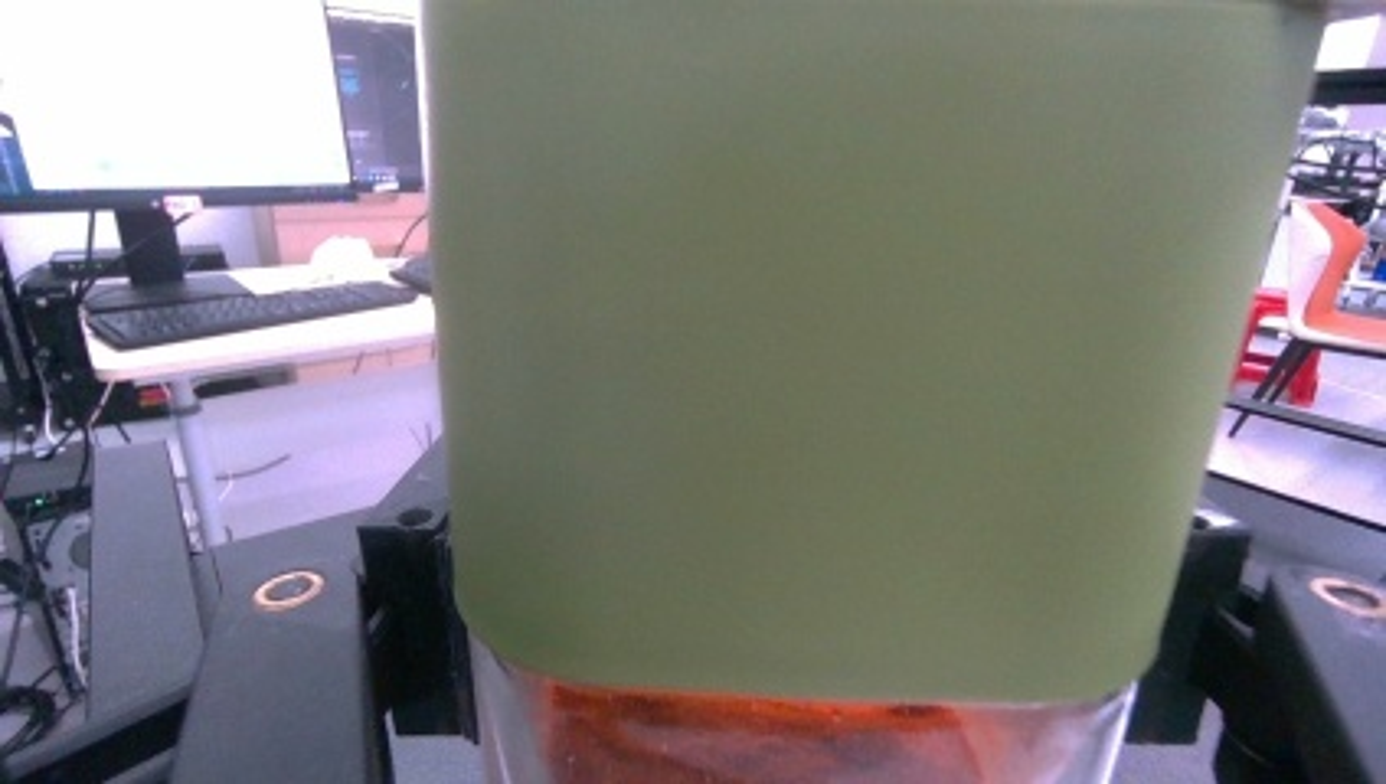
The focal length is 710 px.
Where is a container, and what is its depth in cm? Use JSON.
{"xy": [851, 328], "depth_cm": 5.4}
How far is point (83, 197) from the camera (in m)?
1.046
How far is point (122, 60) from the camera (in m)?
1.034
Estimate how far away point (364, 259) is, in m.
1.374
